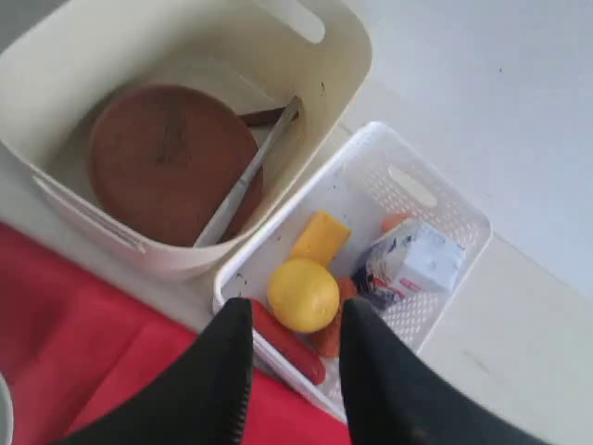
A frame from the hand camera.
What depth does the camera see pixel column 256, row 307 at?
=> 37.3 cm
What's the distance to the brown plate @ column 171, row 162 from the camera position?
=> 39.3 cm
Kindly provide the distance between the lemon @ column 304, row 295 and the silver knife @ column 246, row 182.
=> 11.6 cm
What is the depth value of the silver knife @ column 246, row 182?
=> 40.5 cm
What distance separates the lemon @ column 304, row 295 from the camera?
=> 35.1 cm
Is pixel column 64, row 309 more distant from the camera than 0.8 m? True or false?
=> false
